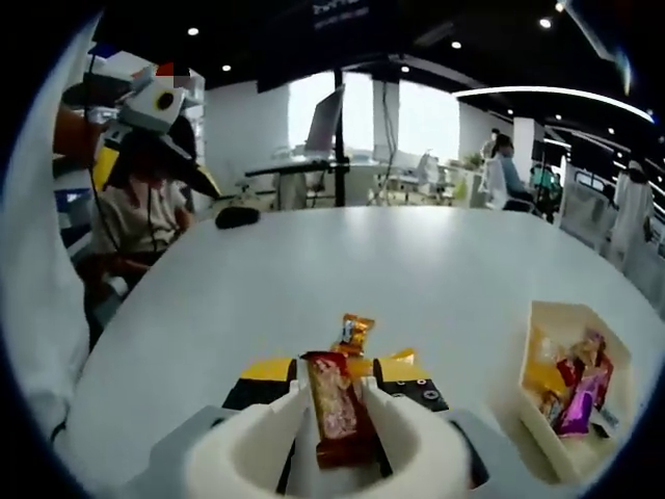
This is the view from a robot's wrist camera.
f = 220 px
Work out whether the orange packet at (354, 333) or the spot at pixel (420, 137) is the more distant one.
It would be the spot at pixel (420, 137).

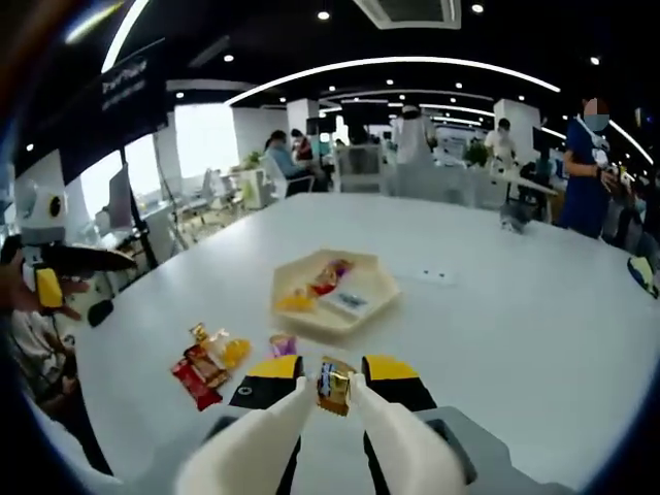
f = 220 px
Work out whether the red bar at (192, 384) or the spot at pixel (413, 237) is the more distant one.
It would be the spot at pixel (413, 237).

